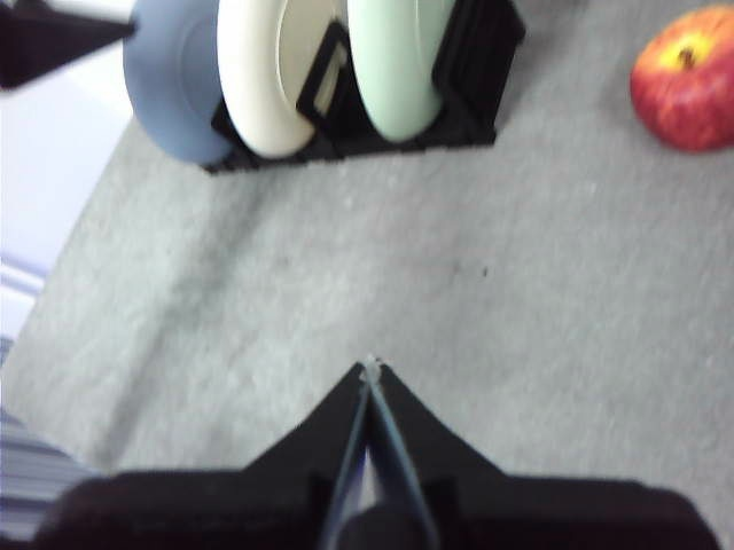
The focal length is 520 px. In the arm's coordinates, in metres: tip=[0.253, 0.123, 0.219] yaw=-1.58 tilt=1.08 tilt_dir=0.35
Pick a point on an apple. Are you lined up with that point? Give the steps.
Apple: pixel (688, 73)
Going straight down, the gripper lands at: (587, 506)
Gap right in the image ~ 0.116 m
Gap up in the image ~ 0.191 m
Image right, in the arm's axes = (cos(yaw), sin(yaw)) = (cos(-1.58), sin(-1.58)) = (-0.009, -1.000)
Image up, in the arm's axes = (-sin(yaw), cos(yaw)) = (1.000, -0.009)
Move = gap right * image right + gap up * image up = 0.116 * (-0.009, -1.000) + 0.191 * (1.000, -0.009) = (0.190, -0.118) m
New position = tip + move = (0.253, 0.123) + (0.190, -0.118) = (0.443, 0.005) m
Distance to move = sqrt(0.190**2 + (-0.118)**2) = 0.224 m
Lined up (within 0.02 m)? 0.224 >= 0.02, so no
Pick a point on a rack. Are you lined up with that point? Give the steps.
Rack: pixel (344, 103)
Going straight down, the gripper lands at: (587, 506)
Gap right in the image ~ -0.144 m
Gap up in the image ~ 0.389 m
Image right, in the arm's axes = (cos(yaw), sin(yaw)) = (cos(-1.58), sin(-1.58)) = (-0.009, -1.000)
Image up, in the arm's axes = (-sin(yaw), cos(yaw)) = (1.000, -0.009)
Move = gap right * image right + gap up * image up = -0.144 * (-0.009, -1.000) + 0.389 * (1.000, -0.009) = (0.390, 0.140) m
New position = tip + move = (0.253, 0.123) + (0.390, 0.140) = (0.643, 0.263) m
Distance to move = sqrt(0.390**2 + 0.140**2) = 0.414 m
Lined up (within 0.02 m)? 0.414 >= 0.02, so no
